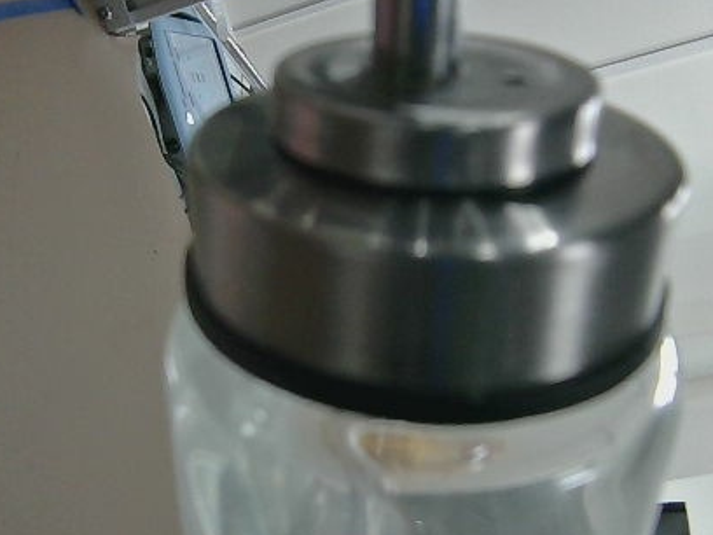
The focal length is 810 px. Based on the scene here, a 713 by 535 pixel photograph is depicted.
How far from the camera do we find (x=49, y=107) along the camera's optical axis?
1.640 feet

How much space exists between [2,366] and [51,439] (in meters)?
0.051

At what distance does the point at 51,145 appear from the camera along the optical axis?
490 mm

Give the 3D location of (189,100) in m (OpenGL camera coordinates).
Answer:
(-0.196, 0.197, -0.941)

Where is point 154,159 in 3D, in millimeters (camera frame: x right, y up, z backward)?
(-161, 86, -636)

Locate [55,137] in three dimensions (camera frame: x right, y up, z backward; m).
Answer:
(-0.189, 0.082, -0.497)

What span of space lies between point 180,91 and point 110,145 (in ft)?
1.209

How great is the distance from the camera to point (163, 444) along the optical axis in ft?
1.775

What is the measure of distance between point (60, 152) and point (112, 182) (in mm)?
62

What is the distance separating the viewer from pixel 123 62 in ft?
2.022

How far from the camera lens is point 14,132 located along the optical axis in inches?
17.95

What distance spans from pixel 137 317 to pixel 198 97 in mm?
492

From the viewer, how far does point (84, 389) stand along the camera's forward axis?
1.529 ft

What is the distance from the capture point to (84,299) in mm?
488

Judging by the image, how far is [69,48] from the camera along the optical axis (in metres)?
0.539

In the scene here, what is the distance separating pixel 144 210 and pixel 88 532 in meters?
0.245

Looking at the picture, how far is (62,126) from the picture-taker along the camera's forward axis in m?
0.509
